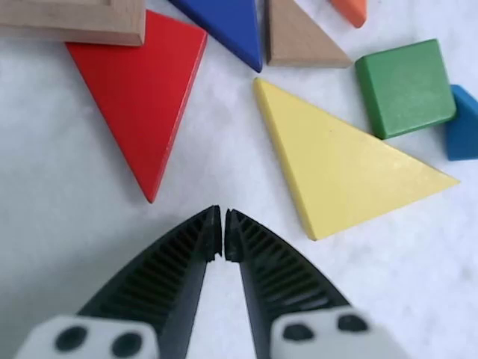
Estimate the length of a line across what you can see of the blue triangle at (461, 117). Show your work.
True size ≈ 3.4 cm
Edges: (461, 87), (461, 159)
Size in the image = 159 - 87 = 72 px
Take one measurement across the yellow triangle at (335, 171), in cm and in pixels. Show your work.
True size ≈ 5.3 cm
Edges: (306, 229), (358, 129)
Size in the image = √((358 - 306)² + (229 - 129)²) = 113 px
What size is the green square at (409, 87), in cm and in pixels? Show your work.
True size ≈ 3.8 cm
Edges: (364, 100), (446, 77)
Size in the image = √((446 - 364)² + (100 - 77)²) = 85 px
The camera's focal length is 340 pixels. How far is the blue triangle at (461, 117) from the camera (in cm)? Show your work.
Depth = focal length · true size / size in the image = 340 · 3.4 / 72 = 16.1 cm
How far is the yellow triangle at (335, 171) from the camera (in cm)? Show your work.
Depth = focal length · true size / size in the image = 340 · 5.3 / 113 = 15.9 cm
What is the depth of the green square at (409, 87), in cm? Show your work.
Depth = focal length · true size / size in the image = 340 · 3.8 / 85 = 15.2 cm
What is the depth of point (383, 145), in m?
0.159
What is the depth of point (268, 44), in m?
0.149
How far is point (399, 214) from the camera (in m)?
0.172
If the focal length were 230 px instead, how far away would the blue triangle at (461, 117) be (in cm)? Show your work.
Depth = focal length · true size / size in the image = 230 · 3.4 / 72 = 10.9 cm
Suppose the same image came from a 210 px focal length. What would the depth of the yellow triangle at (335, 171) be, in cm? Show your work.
Depth = focal length · true size / size in the image = 210 · 5.3 / 113 = 9.8 cm
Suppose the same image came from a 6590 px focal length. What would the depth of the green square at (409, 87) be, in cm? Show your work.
Depth = focal length · true size / size in the image = 6590 · 3.8 / 85 = 294.6 cm
